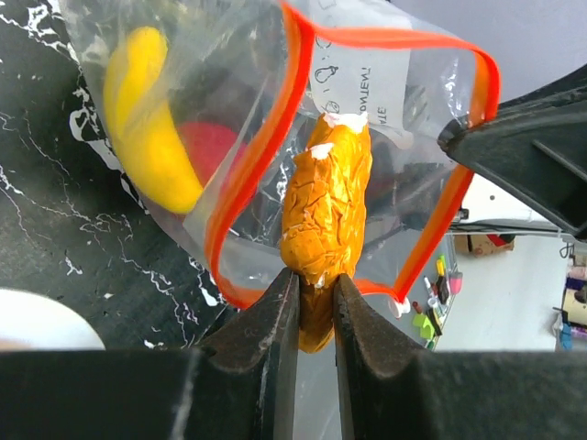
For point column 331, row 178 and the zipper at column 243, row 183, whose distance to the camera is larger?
The zipper at column 243, row 183

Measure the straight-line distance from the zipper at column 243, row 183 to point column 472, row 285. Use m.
3.068 m

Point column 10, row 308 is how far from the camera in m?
0.127 m

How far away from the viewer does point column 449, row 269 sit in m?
0.969 m

